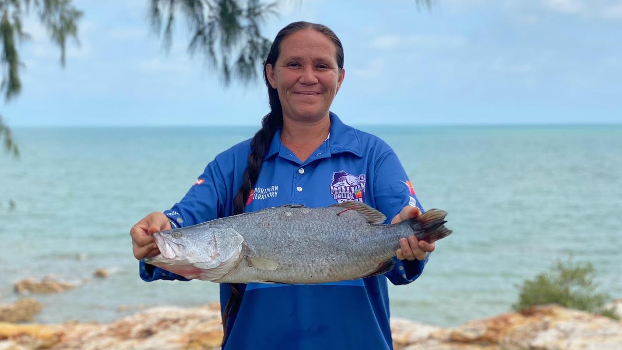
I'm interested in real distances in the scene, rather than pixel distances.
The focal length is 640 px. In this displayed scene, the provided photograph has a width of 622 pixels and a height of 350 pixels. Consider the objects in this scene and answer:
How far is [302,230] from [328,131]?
0.59 metres

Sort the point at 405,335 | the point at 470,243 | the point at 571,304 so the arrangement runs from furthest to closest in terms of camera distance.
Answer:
1. the point at 470,243
2. the point at 571,304
3. the point at 405,335

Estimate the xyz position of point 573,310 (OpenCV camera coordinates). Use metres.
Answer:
(2.59, 1.34, 6.34)

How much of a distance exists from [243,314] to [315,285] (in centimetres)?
33

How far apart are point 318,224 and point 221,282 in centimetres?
44

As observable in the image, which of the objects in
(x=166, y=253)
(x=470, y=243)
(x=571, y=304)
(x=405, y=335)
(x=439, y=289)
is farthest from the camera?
(x=470, y=243)

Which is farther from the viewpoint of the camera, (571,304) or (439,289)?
(439,289)

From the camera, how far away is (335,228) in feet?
7.97

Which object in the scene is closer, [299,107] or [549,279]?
[299,107]

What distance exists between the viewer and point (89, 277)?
47.8ft

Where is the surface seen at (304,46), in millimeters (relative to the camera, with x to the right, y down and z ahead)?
(-27, -533, 2674)

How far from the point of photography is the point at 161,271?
2477mm

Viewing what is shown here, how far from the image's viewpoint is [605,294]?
8625 mm

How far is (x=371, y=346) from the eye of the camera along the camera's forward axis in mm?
2570

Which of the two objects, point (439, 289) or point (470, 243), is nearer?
point (439, 289)

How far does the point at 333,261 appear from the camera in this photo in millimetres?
2396

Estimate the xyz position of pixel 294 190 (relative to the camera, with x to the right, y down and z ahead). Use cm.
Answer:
(-7, 6, 264)

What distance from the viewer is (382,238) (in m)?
2.39

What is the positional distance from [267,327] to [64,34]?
5.93 meters

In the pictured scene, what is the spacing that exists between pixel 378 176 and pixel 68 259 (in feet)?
52.3

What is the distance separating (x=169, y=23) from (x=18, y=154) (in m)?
3.61

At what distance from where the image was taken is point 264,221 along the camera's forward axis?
7.99 ft

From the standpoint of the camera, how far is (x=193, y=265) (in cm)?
236
